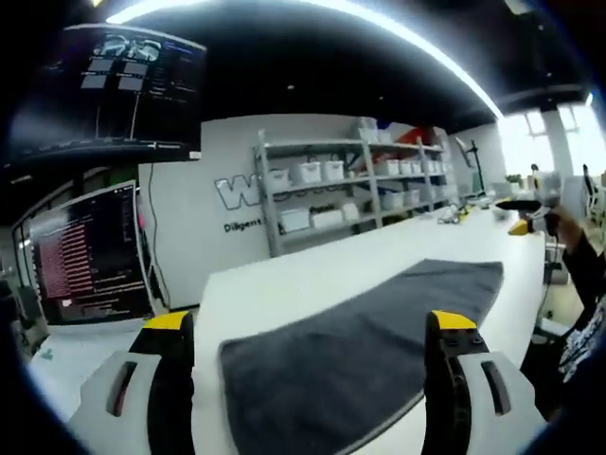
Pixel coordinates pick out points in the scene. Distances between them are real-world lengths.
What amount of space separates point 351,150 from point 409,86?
5.616 ft

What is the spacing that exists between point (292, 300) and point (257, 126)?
2868 mm

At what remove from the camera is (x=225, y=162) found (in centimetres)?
258.2

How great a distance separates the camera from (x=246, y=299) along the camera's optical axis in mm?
640

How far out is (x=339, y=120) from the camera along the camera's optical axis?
3.284m

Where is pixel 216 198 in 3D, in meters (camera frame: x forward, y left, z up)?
(2.548, 1.242, 0.389)

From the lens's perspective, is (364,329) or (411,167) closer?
(364,329)

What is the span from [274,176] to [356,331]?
223.8 centimetres

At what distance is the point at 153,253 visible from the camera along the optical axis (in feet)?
7.149

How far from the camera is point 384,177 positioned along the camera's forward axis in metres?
2.907

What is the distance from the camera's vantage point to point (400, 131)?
3.897 m

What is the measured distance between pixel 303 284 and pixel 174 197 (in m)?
2.490

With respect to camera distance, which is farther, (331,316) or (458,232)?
(458,232)

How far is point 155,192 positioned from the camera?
2187 mm

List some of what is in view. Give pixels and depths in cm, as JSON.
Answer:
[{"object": "plain dark grey terry towel", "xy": [350, 355], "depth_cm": 30.3}, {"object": "gray towel", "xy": [360, 327], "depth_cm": 38.4}, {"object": "glossy white worktop", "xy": [312, 275], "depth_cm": 78.1}]

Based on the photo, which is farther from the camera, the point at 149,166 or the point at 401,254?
the point at 149,166

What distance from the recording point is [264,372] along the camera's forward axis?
11.35 inches

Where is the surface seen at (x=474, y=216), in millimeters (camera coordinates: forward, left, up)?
(1120, -1268, 78)
